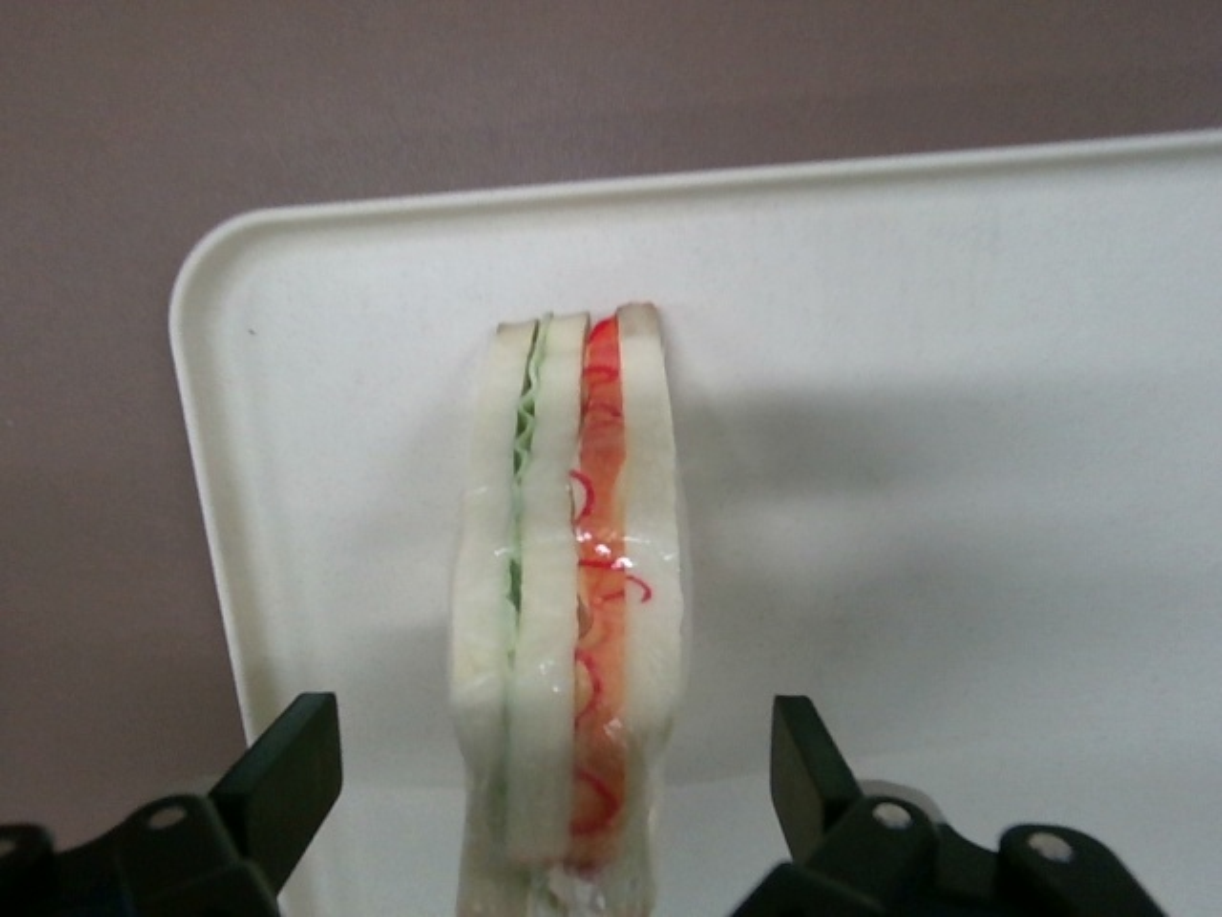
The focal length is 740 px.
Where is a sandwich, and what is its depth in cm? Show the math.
Location: (569, 610)
Edge pixels: (451, 610), (688, 610)
Span in pixels = 688 - 451 = 237 px
Actual span ≈ 4.7 cm
Depth = focal length × actual span / span in pixels = 740 × 4.7 / 237 = 14.7 cm
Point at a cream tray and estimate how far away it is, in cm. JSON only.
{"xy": [917, 421], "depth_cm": 21.5}
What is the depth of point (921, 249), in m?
0.205
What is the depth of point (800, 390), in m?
0.214
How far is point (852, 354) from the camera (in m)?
0.212
